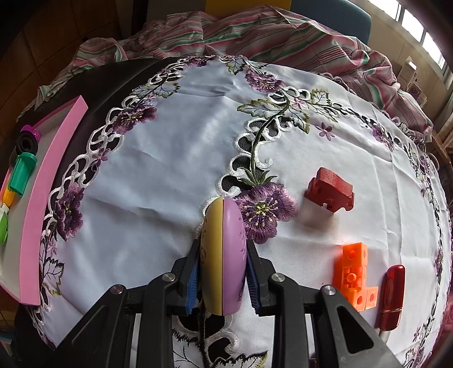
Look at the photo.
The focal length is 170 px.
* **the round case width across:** 0.026 m
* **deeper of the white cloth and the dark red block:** the white cloth
